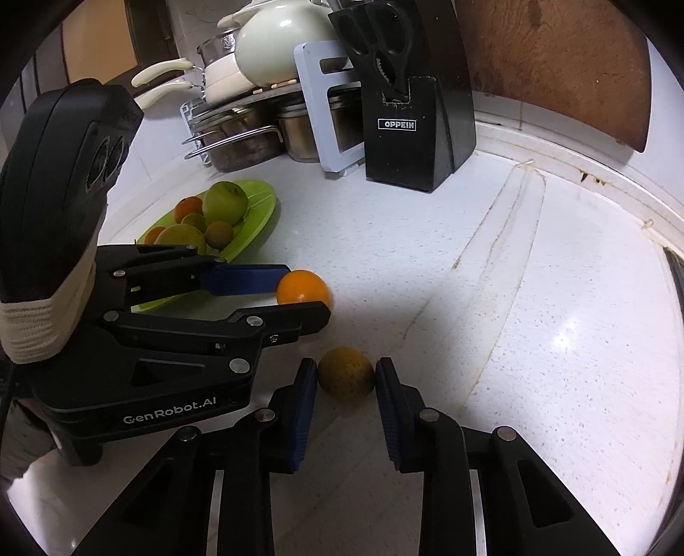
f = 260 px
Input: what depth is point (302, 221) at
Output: 0.244 m
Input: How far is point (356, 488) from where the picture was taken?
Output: 0.096 m
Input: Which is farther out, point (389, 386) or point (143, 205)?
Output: point (143, 205)
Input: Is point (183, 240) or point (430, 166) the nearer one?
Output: point (183, 240)
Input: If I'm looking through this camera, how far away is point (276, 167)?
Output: 0.376 m
